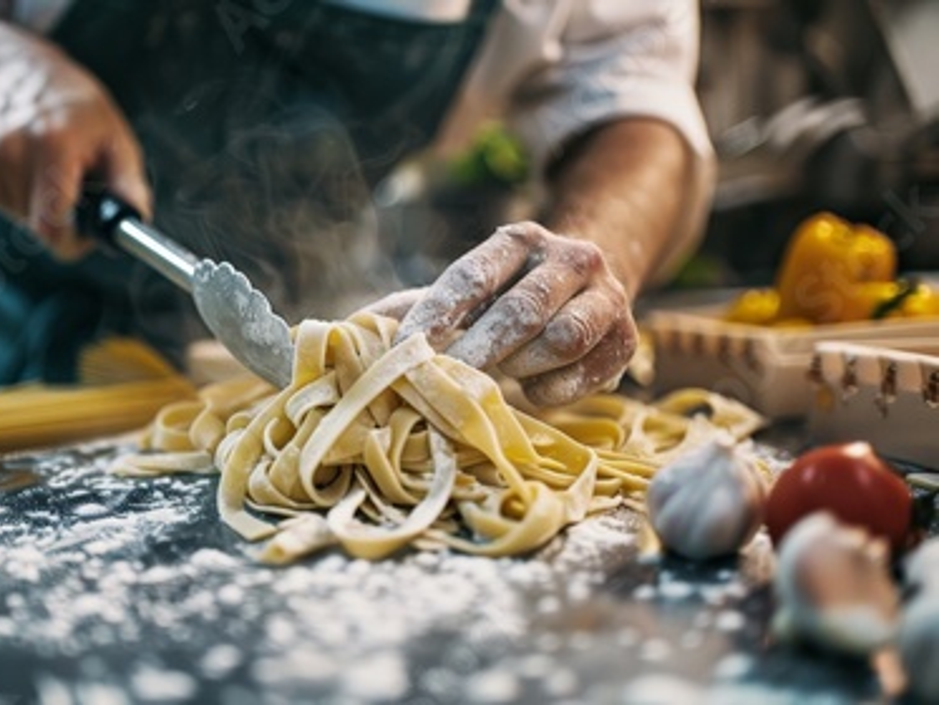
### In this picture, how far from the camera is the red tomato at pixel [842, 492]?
Approximately 947 millimetres

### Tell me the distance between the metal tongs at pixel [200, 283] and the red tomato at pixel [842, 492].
Approximately 401 millimetres

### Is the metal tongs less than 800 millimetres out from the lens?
No

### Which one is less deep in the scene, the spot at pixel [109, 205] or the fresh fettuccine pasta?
The fresh fettuccine pasta

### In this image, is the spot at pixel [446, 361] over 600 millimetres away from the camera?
Yes

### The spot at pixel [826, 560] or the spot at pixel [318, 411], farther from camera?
The spot at pixel [318, 411]

